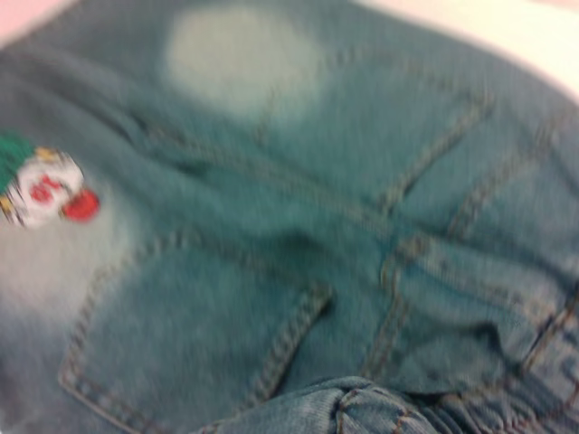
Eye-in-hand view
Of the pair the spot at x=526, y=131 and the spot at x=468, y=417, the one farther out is the spot at x=526, y=131.
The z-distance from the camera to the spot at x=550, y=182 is 0.294 meters.
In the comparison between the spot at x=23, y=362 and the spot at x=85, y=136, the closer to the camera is the spot at x=23, y=362.
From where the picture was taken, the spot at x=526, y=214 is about 0.286 meters away.
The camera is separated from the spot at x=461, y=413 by 0.244 meters.
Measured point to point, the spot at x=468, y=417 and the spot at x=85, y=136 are 0.316 meters apart.
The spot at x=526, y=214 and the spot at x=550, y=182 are 0.025 meters apart.
